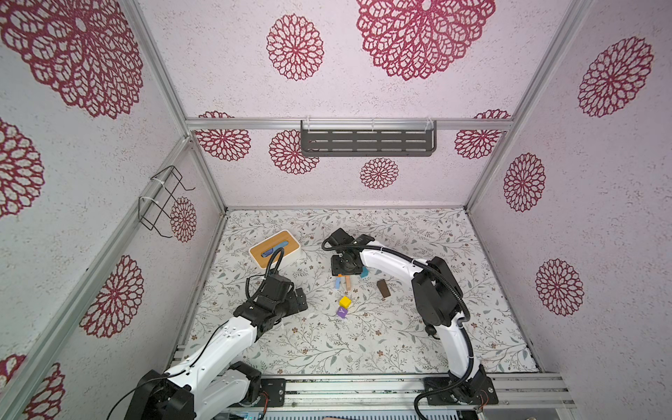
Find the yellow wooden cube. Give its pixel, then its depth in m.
(345, 302), 0.921 m
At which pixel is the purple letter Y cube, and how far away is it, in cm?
(341, 312), 90.3 cm
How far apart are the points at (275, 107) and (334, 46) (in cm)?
27.4
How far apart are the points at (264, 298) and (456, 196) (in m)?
1.03
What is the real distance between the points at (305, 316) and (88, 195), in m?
0.67
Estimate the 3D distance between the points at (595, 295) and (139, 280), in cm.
125.7
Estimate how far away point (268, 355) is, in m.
0.82
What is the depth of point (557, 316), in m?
0.80
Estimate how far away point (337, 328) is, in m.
0.88
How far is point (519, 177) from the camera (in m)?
0.96
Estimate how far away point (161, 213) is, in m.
0.78
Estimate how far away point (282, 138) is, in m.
1.01
